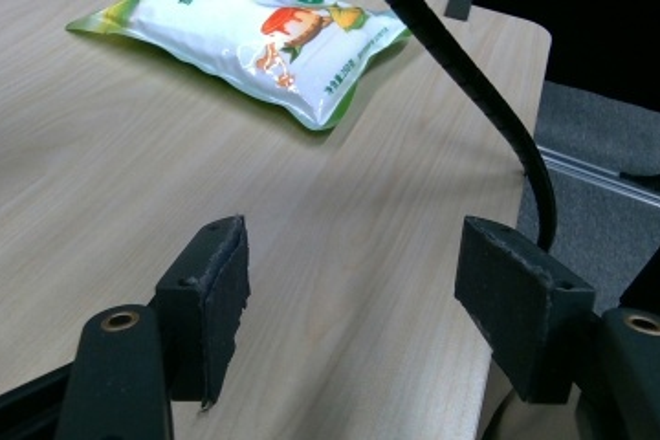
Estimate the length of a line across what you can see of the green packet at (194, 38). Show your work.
True size ≈ 20.3 cm
Opposite edges: (83, 17), (362, 72)
Size in pixels = √((362 - 83)² + (72 - 17)²) = 284 px
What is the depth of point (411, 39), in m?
0.315
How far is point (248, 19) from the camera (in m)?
0.257
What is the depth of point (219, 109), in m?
0.245
